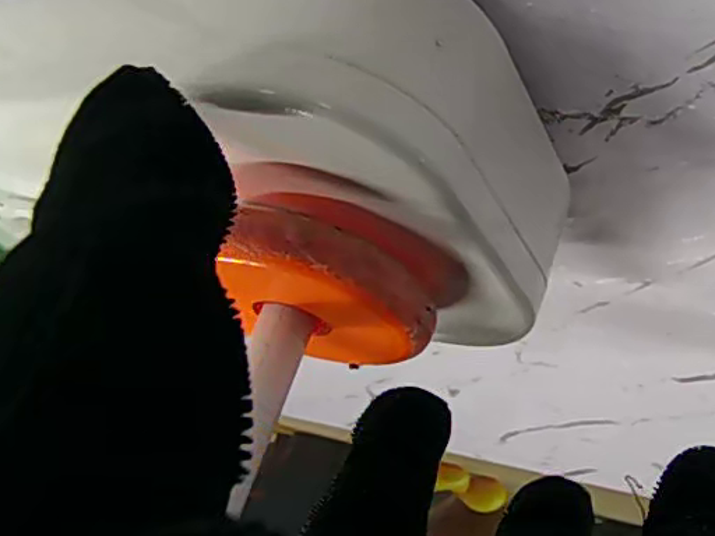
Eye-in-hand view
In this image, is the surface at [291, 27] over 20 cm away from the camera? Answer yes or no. No
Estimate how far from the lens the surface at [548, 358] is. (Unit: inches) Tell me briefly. From the lens, the surface at [548, 358] is about 10.1 in away.
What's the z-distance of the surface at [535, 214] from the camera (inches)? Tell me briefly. The surface at [535, 214] lies at roughly 5.2 in from the camera.
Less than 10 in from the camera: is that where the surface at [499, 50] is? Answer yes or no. Yes
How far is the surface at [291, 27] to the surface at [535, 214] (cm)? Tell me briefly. The estimated distance from the surface at [535, 214] to the surface at [291, 27] is 5.2 cm.
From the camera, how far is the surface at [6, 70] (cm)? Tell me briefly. The z-distance from the camera to the surface at [6, 70] is 15.1 cm.
